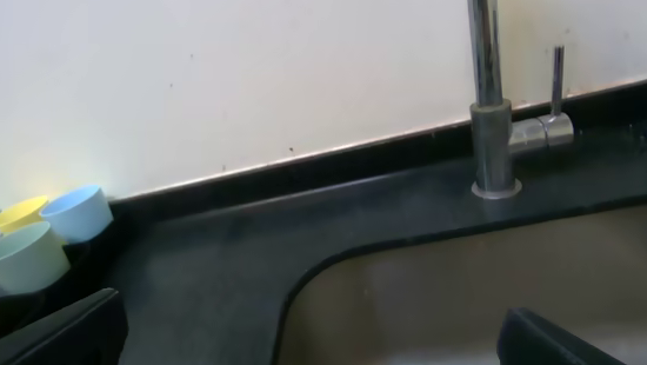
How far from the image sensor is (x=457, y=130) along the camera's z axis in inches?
18.75

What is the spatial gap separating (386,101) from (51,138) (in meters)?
0.456

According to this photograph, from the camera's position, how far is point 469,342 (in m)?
0.416

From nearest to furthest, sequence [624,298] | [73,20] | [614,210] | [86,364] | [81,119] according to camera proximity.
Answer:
[86,364] → [614,210] → [624,298] → [73,20] → [81,119]

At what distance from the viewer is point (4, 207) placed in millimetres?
573

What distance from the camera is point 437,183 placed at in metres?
0.462

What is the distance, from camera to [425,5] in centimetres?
42.8

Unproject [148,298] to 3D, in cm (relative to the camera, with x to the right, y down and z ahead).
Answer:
(-18.9, 12.6, 41.1)

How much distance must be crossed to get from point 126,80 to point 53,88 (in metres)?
0.102

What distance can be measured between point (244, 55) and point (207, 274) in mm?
257

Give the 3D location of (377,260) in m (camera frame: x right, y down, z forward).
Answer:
(0.054, 0.079, 0.392)

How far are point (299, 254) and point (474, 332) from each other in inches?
8.20

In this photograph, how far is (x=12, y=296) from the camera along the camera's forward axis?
0.397 m

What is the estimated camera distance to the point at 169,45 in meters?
0.455

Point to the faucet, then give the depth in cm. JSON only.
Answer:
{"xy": [485, 86], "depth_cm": 37.2}

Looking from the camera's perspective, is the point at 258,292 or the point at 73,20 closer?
the point at 258,292

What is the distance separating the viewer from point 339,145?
50.3cm

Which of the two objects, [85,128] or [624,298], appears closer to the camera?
[624,298]
